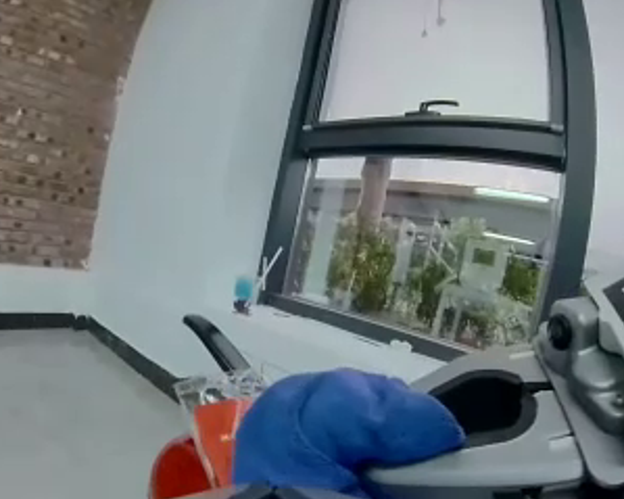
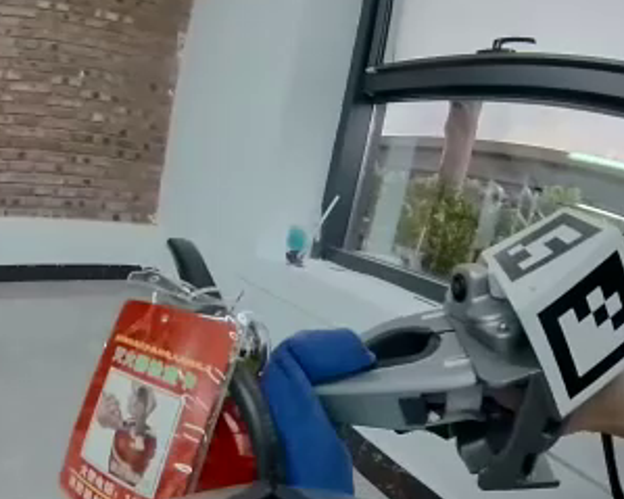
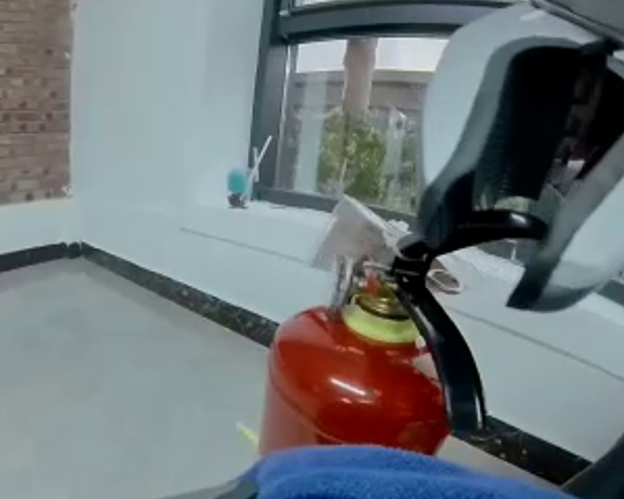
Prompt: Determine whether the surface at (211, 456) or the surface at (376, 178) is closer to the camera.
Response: The surface at (211, 456)

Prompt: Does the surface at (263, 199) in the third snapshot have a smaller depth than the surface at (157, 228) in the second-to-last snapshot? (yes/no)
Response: Yes

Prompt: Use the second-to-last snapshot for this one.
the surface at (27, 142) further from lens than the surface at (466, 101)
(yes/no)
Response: Yes

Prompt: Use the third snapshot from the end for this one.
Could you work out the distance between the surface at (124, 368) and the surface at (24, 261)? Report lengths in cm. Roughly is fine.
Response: 86 cm

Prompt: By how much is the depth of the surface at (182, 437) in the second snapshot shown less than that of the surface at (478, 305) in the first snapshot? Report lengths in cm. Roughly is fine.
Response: 75 cm

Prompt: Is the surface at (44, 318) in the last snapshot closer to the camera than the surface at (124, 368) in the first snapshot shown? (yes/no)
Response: Yes

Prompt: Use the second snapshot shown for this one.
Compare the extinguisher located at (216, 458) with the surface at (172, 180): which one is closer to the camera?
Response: The extinguisher located at (216, 458)

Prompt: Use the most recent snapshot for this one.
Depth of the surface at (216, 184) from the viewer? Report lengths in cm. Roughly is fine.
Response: 104 cm

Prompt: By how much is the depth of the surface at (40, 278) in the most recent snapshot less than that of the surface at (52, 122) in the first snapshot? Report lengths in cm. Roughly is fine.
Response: 20 cm

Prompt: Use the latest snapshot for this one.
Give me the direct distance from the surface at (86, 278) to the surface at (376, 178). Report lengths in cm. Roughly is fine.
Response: 129 cm

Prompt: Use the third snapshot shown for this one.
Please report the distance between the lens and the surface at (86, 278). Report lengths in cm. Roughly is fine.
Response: 123 cm

